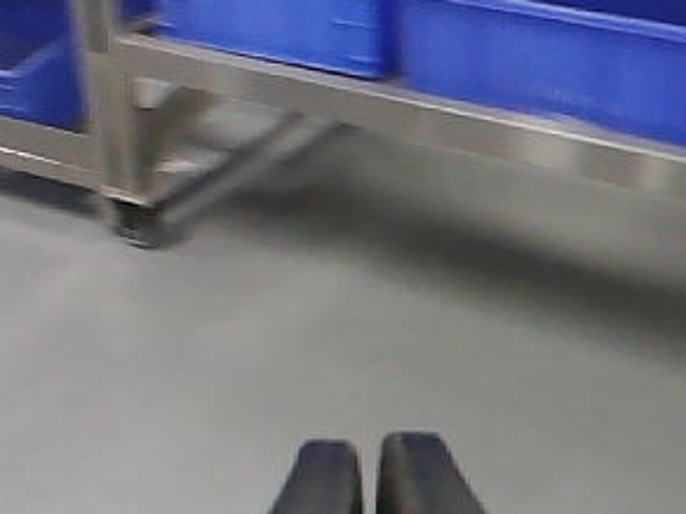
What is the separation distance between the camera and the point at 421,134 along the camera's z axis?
1.651m

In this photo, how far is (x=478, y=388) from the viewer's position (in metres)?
1.714

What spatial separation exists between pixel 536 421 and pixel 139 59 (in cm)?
86.4

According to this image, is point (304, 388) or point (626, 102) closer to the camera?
point (626, 102)

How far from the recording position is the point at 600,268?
2.020m

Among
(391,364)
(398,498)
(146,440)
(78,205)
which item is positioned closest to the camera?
(398,498)

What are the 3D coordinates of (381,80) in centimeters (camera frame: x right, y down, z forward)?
(5.8, -26.6, 174.1)

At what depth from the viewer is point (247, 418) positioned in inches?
65.08

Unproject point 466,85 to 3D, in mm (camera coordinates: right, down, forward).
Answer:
(176, -246, 1651)

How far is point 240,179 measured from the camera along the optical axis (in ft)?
7.607

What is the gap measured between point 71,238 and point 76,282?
160mm

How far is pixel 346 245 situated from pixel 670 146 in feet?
2.385

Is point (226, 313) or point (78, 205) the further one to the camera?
point (78, 205)

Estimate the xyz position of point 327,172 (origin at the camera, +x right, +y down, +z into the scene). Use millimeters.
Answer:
(-31, -173, 2353)

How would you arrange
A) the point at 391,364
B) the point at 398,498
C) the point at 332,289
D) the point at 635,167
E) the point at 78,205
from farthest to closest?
the point at 78,205, the point at 332,289, the point at 391,364, the point at 635,167, the point at 398,498

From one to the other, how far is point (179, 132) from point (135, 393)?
60.0 centimetres

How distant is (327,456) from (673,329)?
5.914 ft

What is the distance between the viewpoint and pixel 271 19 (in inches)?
70.64

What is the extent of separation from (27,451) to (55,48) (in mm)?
808

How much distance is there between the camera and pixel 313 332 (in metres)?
1.848

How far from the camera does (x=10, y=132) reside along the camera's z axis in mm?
2160

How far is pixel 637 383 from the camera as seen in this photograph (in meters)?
1.725
